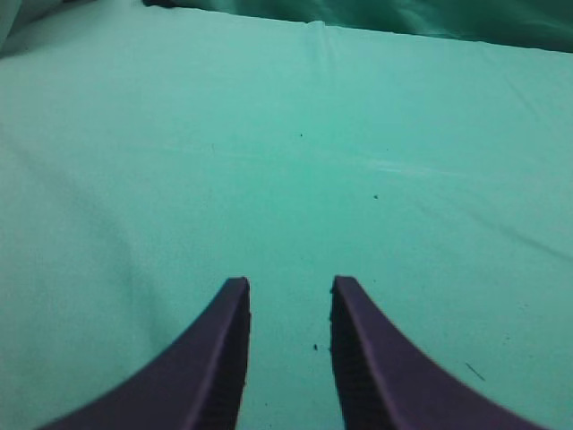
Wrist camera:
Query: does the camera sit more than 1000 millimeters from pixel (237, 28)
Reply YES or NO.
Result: NO
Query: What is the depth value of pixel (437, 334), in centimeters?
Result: 26.4 centimeters
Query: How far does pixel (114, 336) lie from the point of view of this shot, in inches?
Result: 9.9 inches
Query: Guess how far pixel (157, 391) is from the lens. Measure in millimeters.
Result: 68 millimeters
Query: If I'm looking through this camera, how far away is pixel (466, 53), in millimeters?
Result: 589 millimeters
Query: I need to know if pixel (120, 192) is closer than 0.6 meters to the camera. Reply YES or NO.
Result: YES
